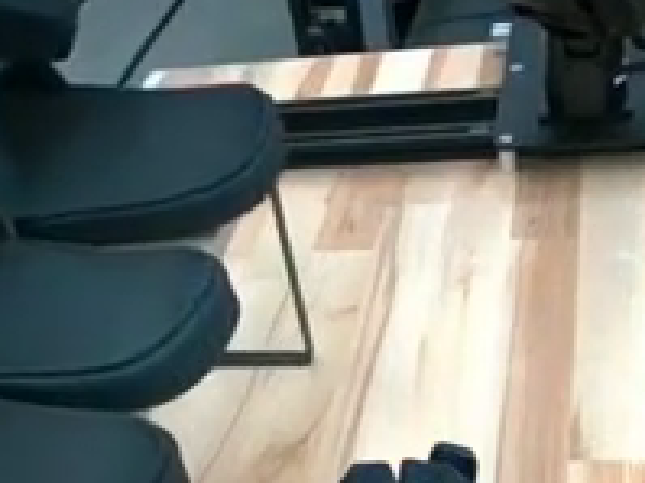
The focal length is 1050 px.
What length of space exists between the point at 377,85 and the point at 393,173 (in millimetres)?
137

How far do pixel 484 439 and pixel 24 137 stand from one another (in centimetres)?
27.9

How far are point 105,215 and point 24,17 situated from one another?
0.294ft

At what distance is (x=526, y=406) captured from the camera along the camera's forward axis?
1.861 feet

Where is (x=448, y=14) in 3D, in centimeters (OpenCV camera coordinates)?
(28.4, -50.7, 241.8)

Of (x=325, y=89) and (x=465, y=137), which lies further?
(x=325, y=89)

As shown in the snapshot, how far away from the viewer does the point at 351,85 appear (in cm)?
90.8

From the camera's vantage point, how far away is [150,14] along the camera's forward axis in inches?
135.18

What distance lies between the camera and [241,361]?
2.108 ft

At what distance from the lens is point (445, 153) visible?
78.7cm

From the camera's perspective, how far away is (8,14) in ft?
1.447

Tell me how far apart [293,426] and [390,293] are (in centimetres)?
12.5

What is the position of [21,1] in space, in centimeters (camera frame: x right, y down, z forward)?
(-12.6, -9.9, 44.4)

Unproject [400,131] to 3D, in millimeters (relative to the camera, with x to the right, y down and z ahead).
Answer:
(59, -83, 810)

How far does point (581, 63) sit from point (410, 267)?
0.600ft

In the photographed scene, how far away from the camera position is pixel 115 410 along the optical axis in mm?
380

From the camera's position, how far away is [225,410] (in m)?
0.609

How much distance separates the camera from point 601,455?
52.9cm

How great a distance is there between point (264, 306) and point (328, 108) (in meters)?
0.232
